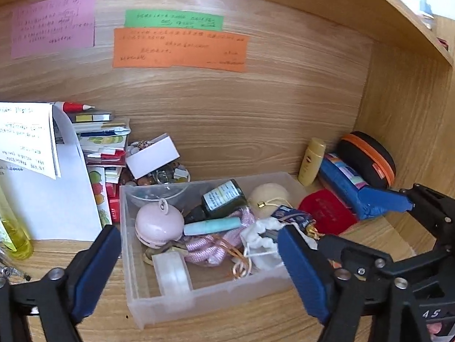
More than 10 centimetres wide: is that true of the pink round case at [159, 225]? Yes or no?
no

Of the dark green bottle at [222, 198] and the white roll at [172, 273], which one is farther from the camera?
dark green bottle

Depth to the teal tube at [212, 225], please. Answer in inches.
10.8

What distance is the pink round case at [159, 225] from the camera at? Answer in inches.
10.2

